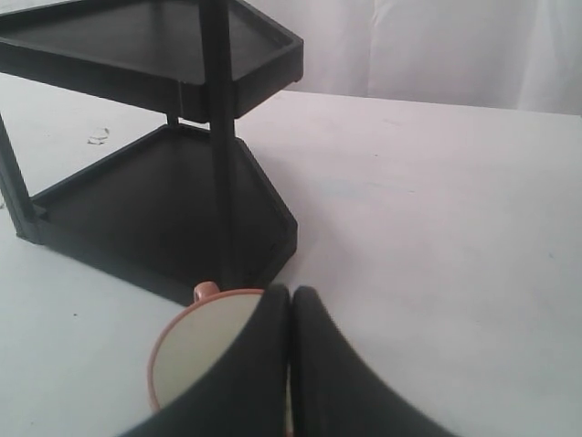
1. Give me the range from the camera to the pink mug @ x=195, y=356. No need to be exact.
The camera is 0.22 meters from the pink mug @ x=195, y=356.
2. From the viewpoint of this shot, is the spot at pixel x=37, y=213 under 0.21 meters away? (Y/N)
N
